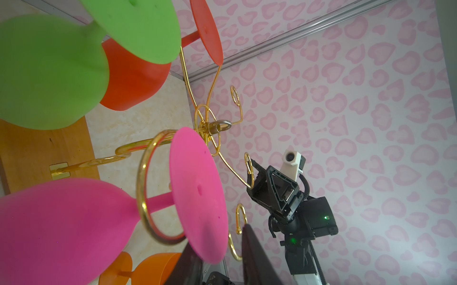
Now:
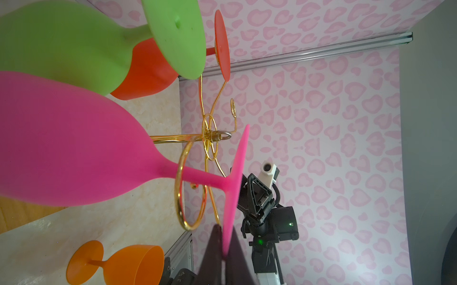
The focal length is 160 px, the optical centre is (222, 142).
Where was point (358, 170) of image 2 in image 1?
[399, 143]
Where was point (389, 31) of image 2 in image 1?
out of view
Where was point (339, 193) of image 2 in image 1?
[378, 174]
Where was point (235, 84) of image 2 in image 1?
[242, 76]
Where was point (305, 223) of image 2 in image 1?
[342, 211]
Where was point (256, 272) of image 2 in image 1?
[293, 273]
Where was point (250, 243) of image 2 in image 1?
[281, 242]
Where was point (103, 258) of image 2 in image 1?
[132, 269]
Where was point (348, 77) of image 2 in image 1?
[370, 39]
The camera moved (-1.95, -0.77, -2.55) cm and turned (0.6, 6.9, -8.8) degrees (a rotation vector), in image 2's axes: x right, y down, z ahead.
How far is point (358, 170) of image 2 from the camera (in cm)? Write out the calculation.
In image 1: (399, 143)
Lens distortion: small
Without the rotation = (399, 143) rotated by (-0.6, -6.9, 8.8) degrees = (359, 167)
Shift in y = 167 − 170 = -3 px, too small to triangulate
Depth ≈ 67.7 cm
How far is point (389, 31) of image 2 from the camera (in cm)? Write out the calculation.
In image 1: out of view, so can't triangulate
Depth ≈ 59.6 cm
